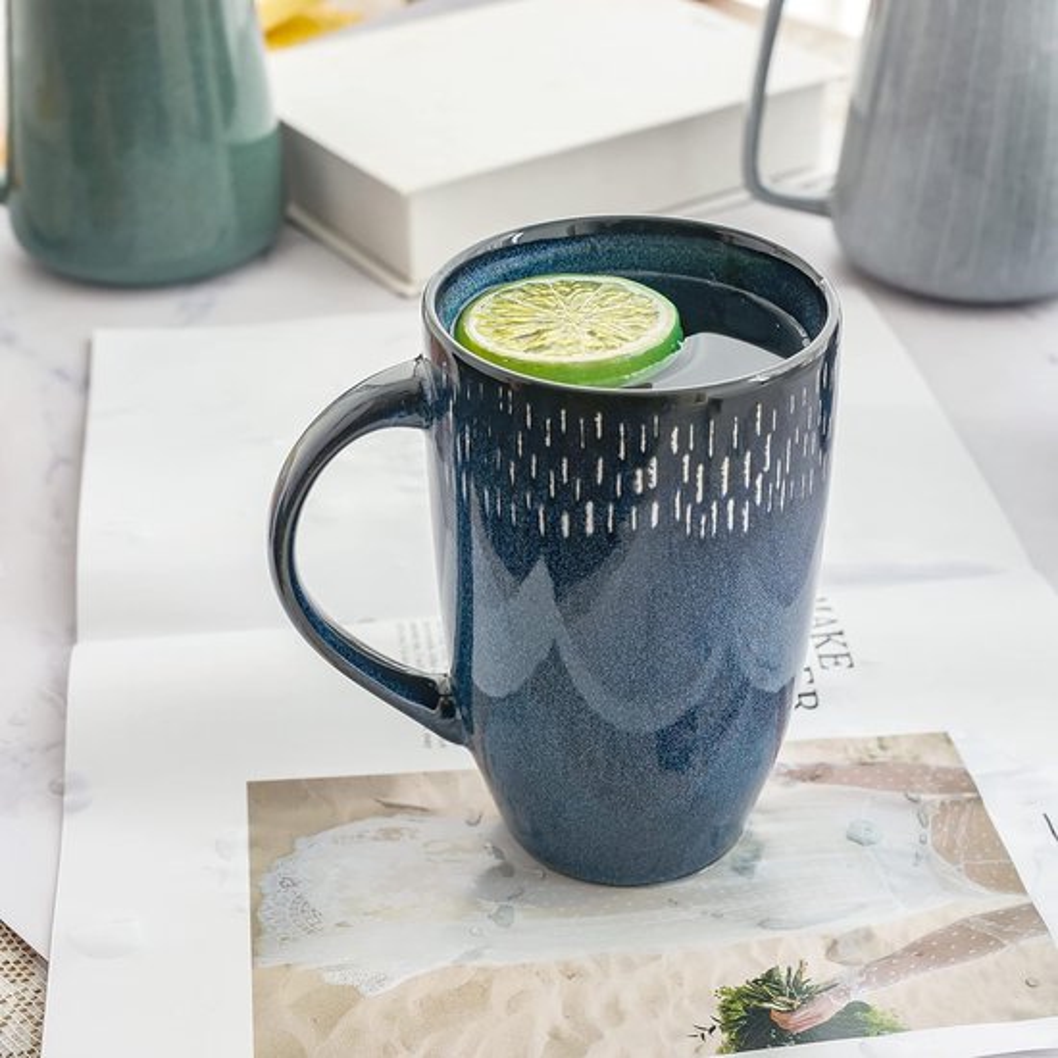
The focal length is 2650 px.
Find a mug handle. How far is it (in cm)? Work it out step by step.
Pixel: (285, 514)
Endpoints: (339, 399), (377, 695)
Size in pixels = √((377 - 339)² + (695 - 399)²) = 298 px
Actual size ≈ 6.4 cm
Distance from the camera = focal length × actual size / size in pixels = 2650 × 6.4 / 298 = 56.9 cm
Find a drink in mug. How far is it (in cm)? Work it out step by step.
Pixel: (612, 547)
Endpoints: (578, 876), (641, 218)
Size in pixels = √((641 - 578)² + (876 - 218)²) = 661 px
Actual size ≈ 14.0 cm
Distance from the camera = focal length × actual size / size in pixels = 2650 × 14.0 / 661 = 56.1 cm
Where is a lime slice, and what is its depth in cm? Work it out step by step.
Pixel: (572, 327)
Endpoints: (456, 324), (681, 333)
Size in pixels = √((681 - 456)² + (333 - 324)²) = 225 px
Actual size ≈ 4.8 cm
Distance from the camera = focal length × actual size / size in pixels = 2650 × 4.8 / 225 = 56.5 cm
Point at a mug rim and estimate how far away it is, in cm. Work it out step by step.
Pixel: (629, 226)
Endpoints: (426, 287), (837, 310)
Size in pixels = √((837 - 426)² + (310 - 287)²) = 412 px
Actual size ≈ 9.1 cm
Distance from the camera = focal length × actual size / size in pixels = 2650 × 9.1 / 412 = 58.5 cm
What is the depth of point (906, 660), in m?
0.671
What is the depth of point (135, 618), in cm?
69.4
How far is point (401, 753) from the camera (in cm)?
64.2
